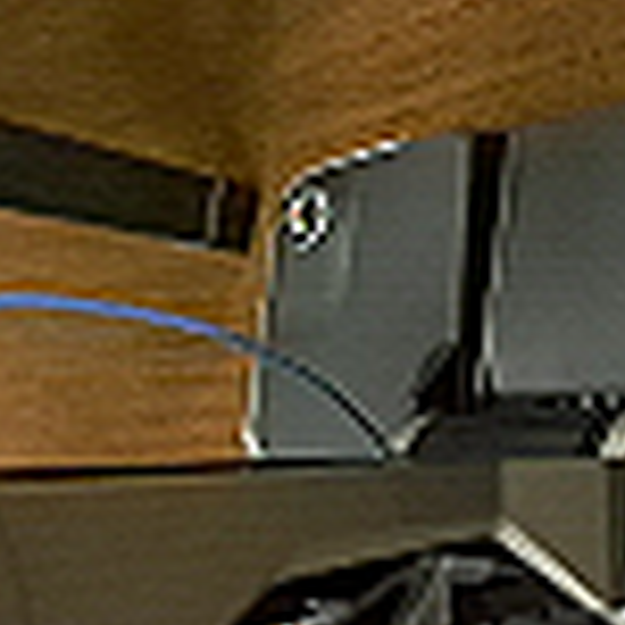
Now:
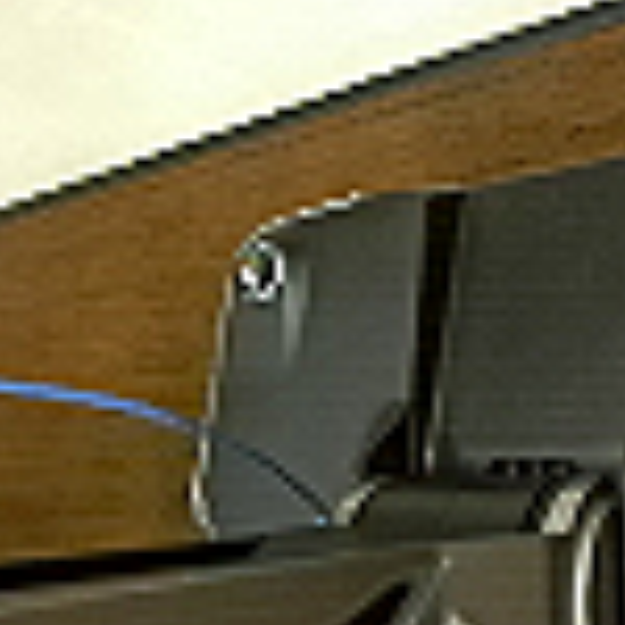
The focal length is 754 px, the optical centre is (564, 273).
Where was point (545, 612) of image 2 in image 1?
[605, 535]
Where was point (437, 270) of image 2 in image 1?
[484, 210]
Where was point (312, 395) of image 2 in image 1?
[363, 336]
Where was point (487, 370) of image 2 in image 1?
[536, 309]
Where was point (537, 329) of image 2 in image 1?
[586, 267]
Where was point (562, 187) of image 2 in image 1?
[609, 122]
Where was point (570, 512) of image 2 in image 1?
out of view
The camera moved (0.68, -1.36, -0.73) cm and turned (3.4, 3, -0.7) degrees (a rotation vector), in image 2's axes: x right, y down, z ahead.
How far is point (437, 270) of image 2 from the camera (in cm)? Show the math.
In image 1: (484, 210)
Lens distortion: small
Without the rotation = (484, 210) rotated by (-3.4, -3, 0.7) degrees = (445, 253)
Disparity in y = 253 − 270 = -17 px
Pixels from centre = 253 − 273 = -20 px
Depth = (focal length × move down − pixels from centre × move ahead) / disparity = (754 × (-1.36) − (-20) × (-0.73)) / (-17) = (-1025.44 − 14.6) / (-17) = -1040.04 / (-17) = 61.2 cm
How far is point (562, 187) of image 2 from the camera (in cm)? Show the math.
In image 1: (609, 122)
Lens distortion: small
Without the rotation = (609, 122) rotated by (-3.4, -3, 0.7) degrees = (571, 169)
Disparity in y = 169 − 187 = -18 px
Pixels from centre = 169 − 273 = -104 px
Depth = (focal length × move down − pixels from centre × move ahead) / disparity = (754 × (-1.36) − (-104) × (-0.73)) / (-18) = (-1025.44 − 75.92) / (-18) = -1101.36 / (-18) = 61.2 cm
